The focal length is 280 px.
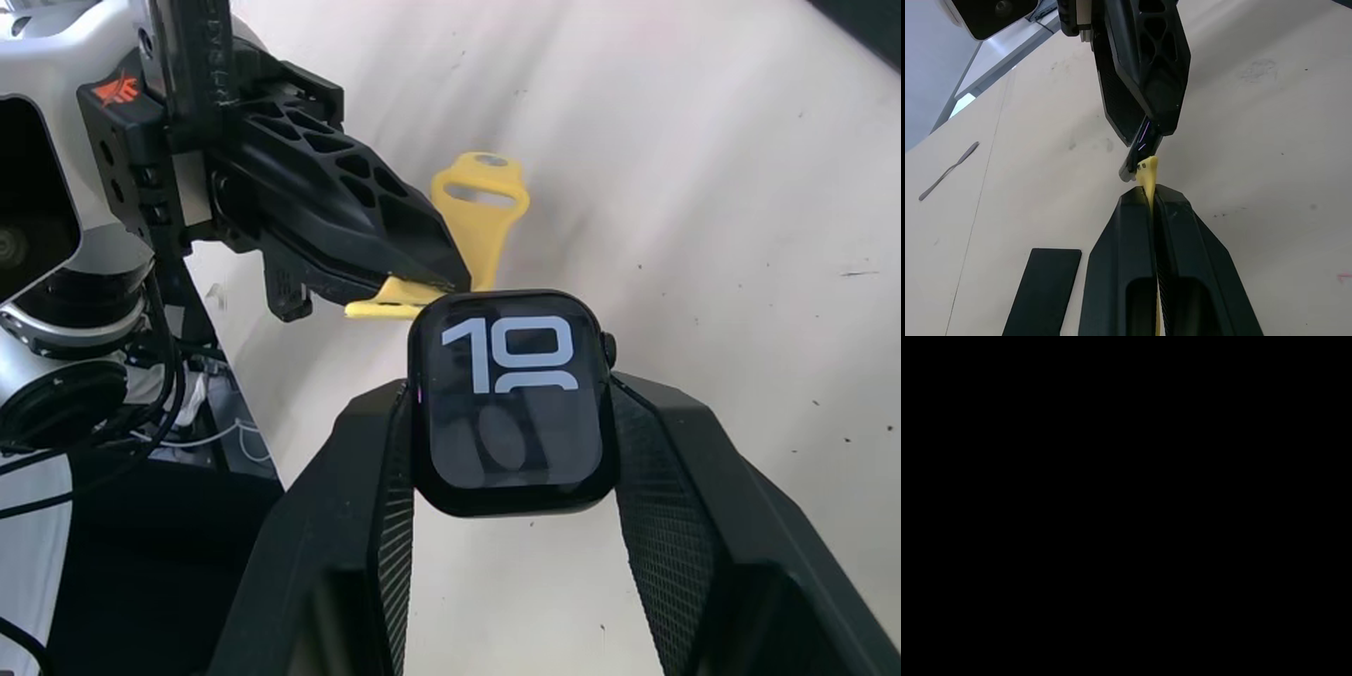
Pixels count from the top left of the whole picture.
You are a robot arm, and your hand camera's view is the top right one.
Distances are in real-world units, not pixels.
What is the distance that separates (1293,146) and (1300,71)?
0.211 ft

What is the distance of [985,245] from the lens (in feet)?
0.91

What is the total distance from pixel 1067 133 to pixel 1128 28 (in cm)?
22.2

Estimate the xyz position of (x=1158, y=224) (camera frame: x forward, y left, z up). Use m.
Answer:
(0.075, -0.009, -0.015)

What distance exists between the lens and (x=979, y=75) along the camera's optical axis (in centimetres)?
87.6

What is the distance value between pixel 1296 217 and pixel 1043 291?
171 mm

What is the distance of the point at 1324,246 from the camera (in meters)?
0.12

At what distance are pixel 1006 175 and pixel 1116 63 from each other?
27.5cm

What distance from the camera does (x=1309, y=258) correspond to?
12.6 centimetres

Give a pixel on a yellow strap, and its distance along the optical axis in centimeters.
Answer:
(1148, 172), 8.9 centimeters

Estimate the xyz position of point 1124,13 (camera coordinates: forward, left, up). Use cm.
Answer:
(9.9, 0.1, 5.6)

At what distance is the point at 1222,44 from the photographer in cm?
24.6

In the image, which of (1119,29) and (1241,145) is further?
(1241,145)

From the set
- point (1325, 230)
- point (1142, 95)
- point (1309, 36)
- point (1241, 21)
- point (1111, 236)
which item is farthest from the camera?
point (1241, 21)

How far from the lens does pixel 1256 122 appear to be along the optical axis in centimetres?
18.2

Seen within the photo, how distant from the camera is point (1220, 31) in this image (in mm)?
258

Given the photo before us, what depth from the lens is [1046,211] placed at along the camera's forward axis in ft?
0.83

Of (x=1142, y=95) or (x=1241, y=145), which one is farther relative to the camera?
(x=1241, y=145)
